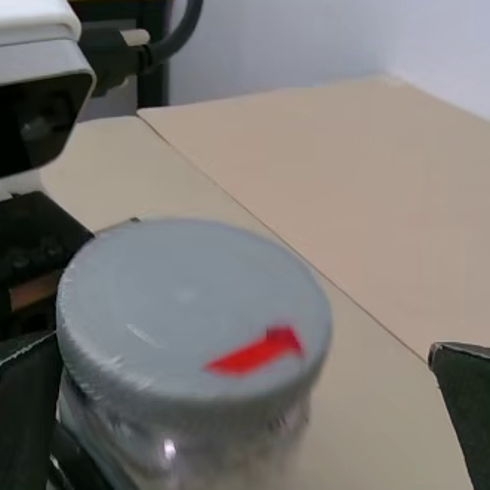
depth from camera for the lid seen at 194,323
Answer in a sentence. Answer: The lid seen at 194,323 appears at a camera distance of 10 cm.
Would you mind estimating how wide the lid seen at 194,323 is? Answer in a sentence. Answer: The width across the lid seen at 194,323 works out to 5 cm.
